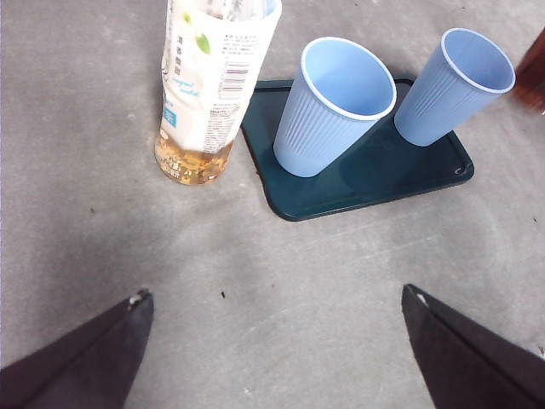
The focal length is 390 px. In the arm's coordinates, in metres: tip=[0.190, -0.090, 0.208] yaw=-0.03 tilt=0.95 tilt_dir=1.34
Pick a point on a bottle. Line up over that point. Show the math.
Bottle: at (216, 38)
Spot straight below the gripper: (206, 385)
Gap right in the picture: about -0.031 m (measured parallel to the ground, though from here the point appears right of the landing spot)
Gap up in the picture: about 0.152 m
Picture right, in the arm's axes = (cos(yaw), sin(yaw)) = (cos(-0.03), sin(-0.03)) = (1.000, -0.030)
Picture up, in the arm's axes = (-sin(yaw), cos(yaw)) = (0.030, 1.000)
Move = gap right * picture right + gap up * picture up = -0.031 * (1.000, -0.030) + 0.152 * (0.030, 1.000) = (-0.026, 0.153) m
New position = tip + move = (0.190, -0.090) + (-0.026, 0.153) = (0.164, 0.063) m
Length of the move = sqrt((-0.026)^2 + 0.153^2) = 0.155 m
Lined up before the move (within 0.02 m)? 0.155 >= 0.02, so no
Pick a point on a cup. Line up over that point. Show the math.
Cup: at (343, 89)
Spot straight below the gripper: (206, 385)
Gap right in the picture: about 0.090 m
Gap up in the picture: about 0.239 m
Picture right, in the arm's axes = (cos(yaw), sin(yaw)) = (cos(-0.03), sin(-0.03)) = (1.000, -0.030)
Picture up, in the arm's axes = (-sin(yaw), cos(yaw)) = (0.030, 1.000)
Move = gap right * picture right + gap up * picture up = 0.090 * (1.000, -0.030) + 0.239 * (0.030, 1.000) = (0.097, 0.236) m
New position = tip + move = (0.190, -0.090) + (0.097, 0.236) = (0.287, 0.146) m
Length of the move = sqrt(0.097^2 + 0.236^2) = 0.255 m
Lined up before the move (within 0.02 m)? 0.255 >= 0.02, so no
